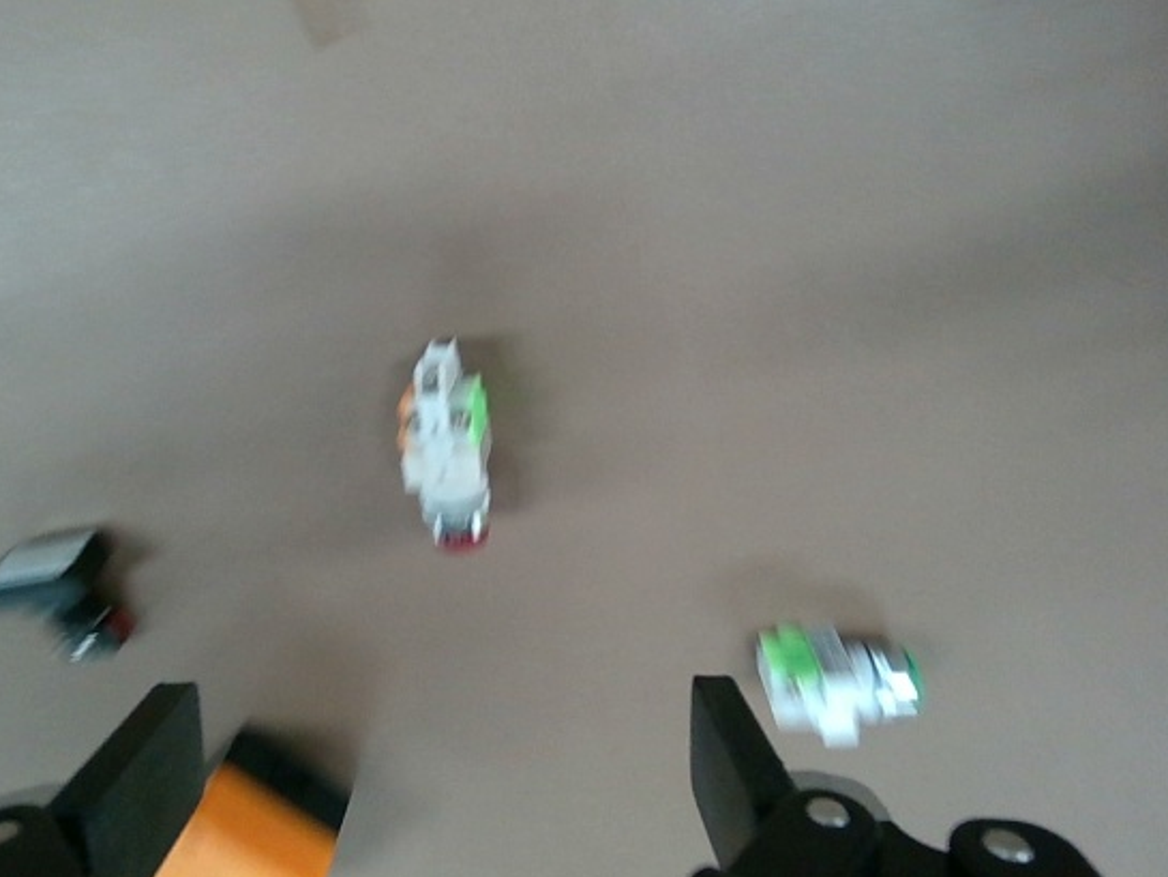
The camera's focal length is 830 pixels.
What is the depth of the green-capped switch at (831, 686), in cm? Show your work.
True size ≈ 6.7 cm
Edges: (764, 686), (920, 686)
Size in the image = 920 - 764 = 156 px
Depth = focal length × true size / size in the image = 830 × 6.7 / 156 = 35.6 cm
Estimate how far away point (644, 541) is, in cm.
36.5
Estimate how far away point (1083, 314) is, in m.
0.312
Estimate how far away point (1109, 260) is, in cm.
30.4
